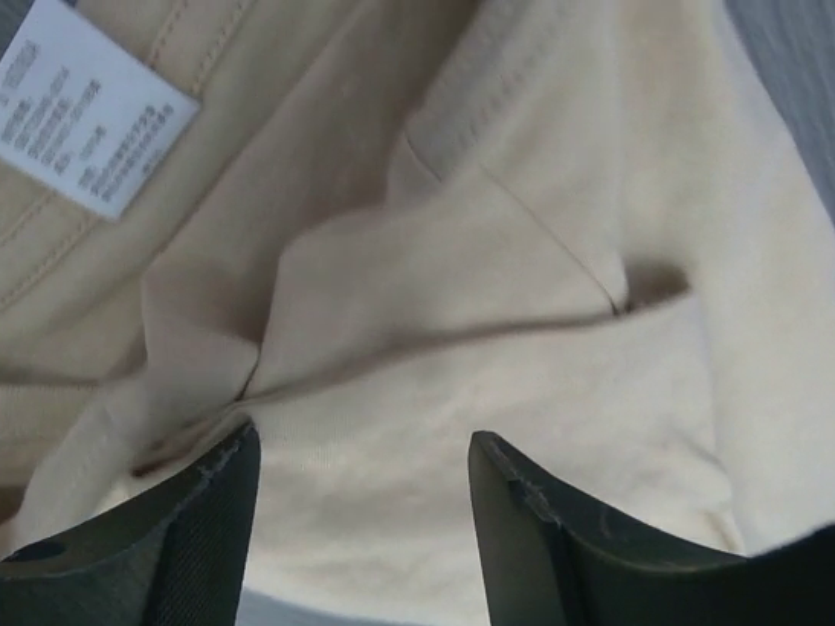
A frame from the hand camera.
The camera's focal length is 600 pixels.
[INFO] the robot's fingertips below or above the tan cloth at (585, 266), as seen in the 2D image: below
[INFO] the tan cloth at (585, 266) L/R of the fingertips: right
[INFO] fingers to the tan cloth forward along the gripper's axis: 49 millimetres
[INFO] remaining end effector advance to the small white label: 33 millimetres
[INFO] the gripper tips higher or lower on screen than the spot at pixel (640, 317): lower
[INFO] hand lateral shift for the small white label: left 57 millimetres
